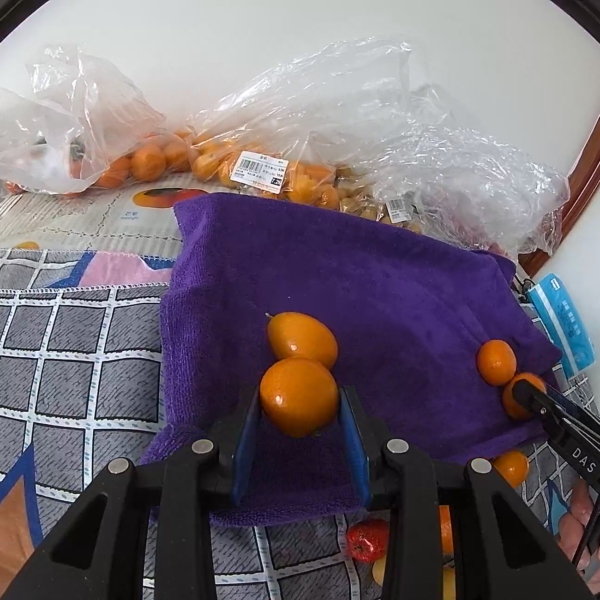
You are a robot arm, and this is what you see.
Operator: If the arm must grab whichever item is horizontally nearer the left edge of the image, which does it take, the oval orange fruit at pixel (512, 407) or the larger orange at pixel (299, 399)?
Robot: the larger orange
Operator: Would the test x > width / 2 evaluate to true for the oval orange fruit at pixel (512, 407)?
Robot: yes
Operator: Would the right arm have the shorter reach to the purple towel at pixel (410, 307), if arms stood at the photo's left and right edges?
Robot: yes
